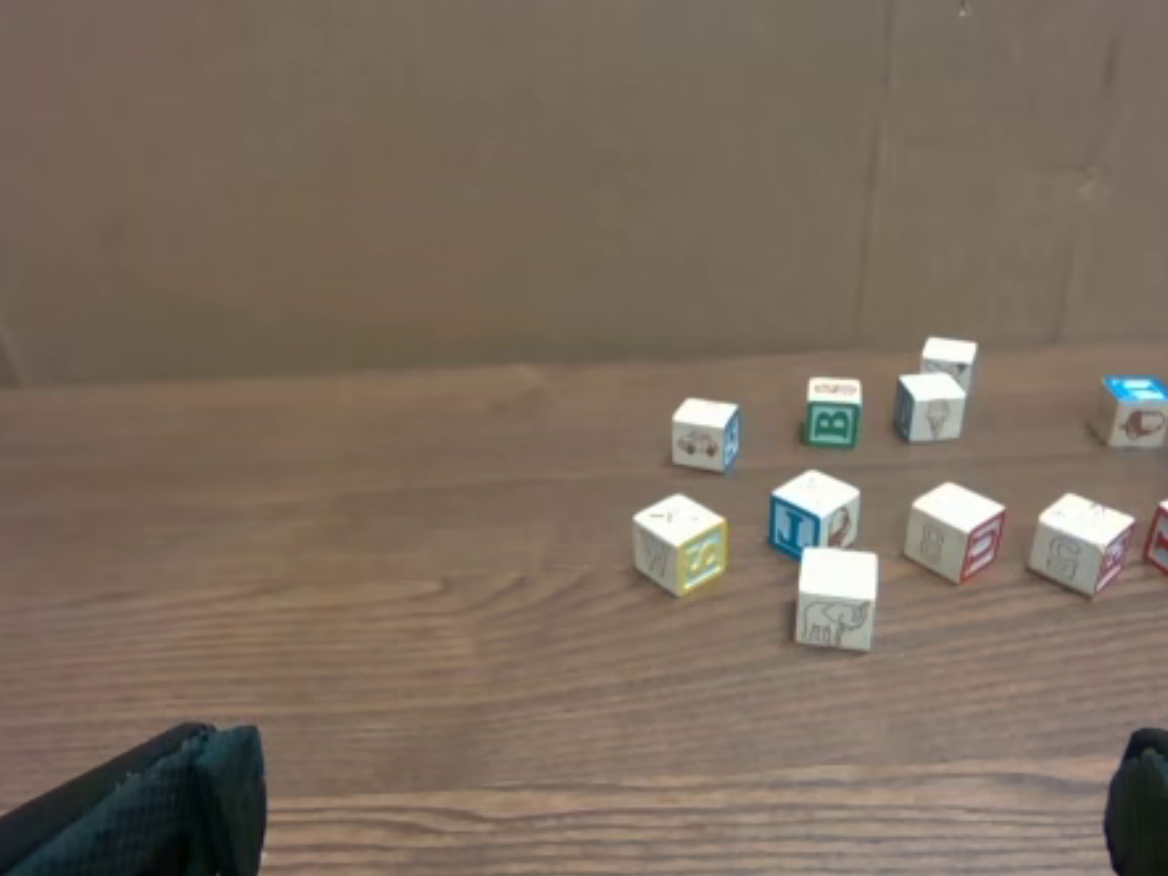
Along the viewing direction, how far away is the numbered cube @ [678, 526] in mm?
approx. 380mm
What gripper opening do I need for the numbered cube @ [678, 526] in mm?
approx. 45mm
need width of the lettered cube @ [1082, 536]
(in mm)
approx. 40mm
